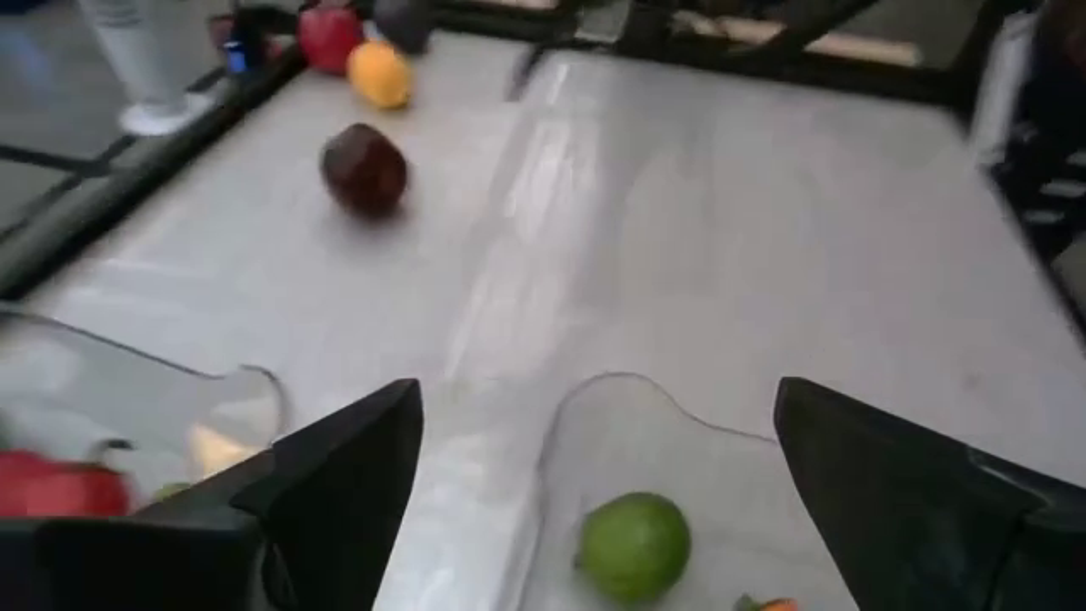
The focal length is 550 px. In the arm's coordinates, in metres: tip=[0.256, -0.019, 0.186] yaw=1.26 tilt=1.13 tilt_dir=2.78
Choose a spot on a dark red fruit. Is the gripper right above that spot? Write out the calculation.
Dark red fruit: pixel (363, 170)
Going straight down, the gripper lands: below the picture
Error right in the picture ≈ -0.133 m
Error up in the picture ≈ 0.293 m
Picture right, in the arm's axes = (cos(yaw), sin(yaw)) = (cos(1.26), sin(1.26)) = (0.306, 0.952)
Picture up, in the arm's axes = (-sin(yaw), cos(yaw)) = (-0.952, 0.306)
Move = error right × picture right + error up × picture up = -0.133 × (0.306, 0.952) + 0.293 × (-0.952, 0.306) = (-0.320, -0.037) m
New position = tip + move = (0.256, -0.019) + (-0.320, -0.037) = (-0.064, -0.056) m
Distance to move = √((-0.320)² + (-0.037)²) = 0.322 m
Lined up (within 0.02 m)? 0.322 ≥ 0.02, so no
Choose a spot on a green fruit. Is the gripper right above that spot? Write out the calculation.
Green fruit: pixel (633, 543)
Going straight down, the gripper lands: below the picture
Error right in the picture ≈ 0.041 m
Error up in the picture ≈ 0.031 m
Picture right, in the arm's axes = (cos(yaw), sin(yaw)) = (cos(1.26), sin(1.26)) = (0.306, 0.952)
Picture up, in the arm's axes = (-sin(yaw), cos(yaw)) = (-0.952, 0.306)
Move = error right × picture right + error up × picture up = 0.041 × (0.306, 0.952) + 0.031 × (-0.952, 0.306) = (-0.017, 0.049) m
New position = tip + move = (0.256, -0.019) + (-0.017, 0.049) = (0.239, 0.030) m
Distance to move = √((-0.017)² + 0.049²) = 0.052 m
Lined up (within 0.02 m)? 0.052 ≥ 0.02, so no
